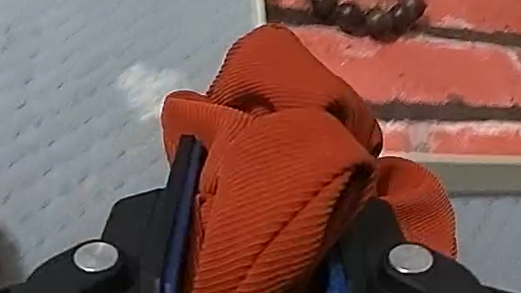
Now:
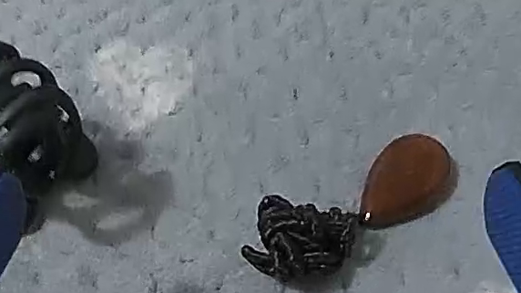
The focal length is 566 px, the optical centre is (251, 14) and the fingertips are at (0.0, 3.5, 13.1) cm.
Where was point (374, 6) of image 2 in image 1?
[461, 248]
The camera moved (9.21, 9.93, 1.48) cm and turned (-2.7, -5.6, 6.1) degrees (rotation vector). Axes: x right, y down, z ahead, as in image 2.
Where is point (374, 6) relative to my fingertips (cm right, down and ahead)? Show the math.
In image 1: (461, 248)
Lens distortion: too large to triangulate
Depth by eye: about 23.5 cm
Right of the camera = (x - centre x) * depth / focal length = (374 - 251) * 23.5 / 566 = 5.1 cm
Down from the camera = (y - centre y) * depth / focal length = (6 - 14) * 23.5 / 566 = -0.3 cm
Offset = (right, down, depth) - fingertips = (5.1, -0.3, 23.5) - (0.0, 3.5, 13.1) = (5.1, -3.8, 10.4) cm
Would closing now pinch that exact spot? no
